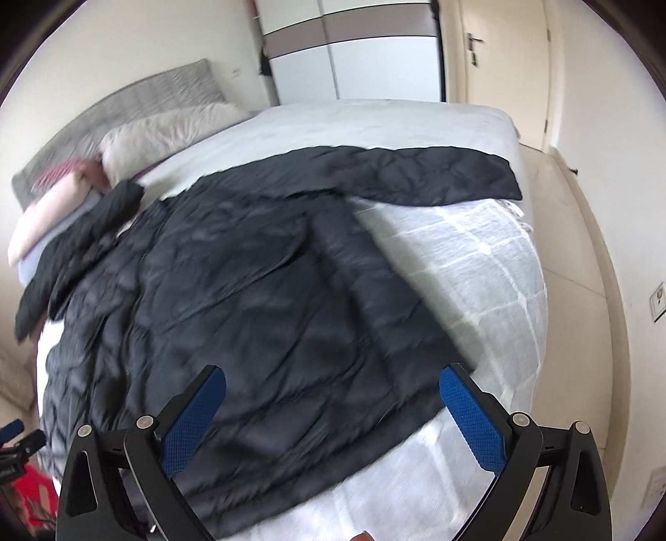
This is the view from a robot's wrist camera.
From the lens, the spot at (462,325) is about 19 centimetres away.
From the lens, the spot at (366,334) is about 18 centimetres away.
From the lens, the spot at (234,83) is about 170 centimetres away.
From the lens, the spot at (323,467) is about 13 centimetres away.
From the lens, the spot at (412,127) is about 60 centimetres away.
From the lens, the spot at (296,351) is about 17 centimetres away.
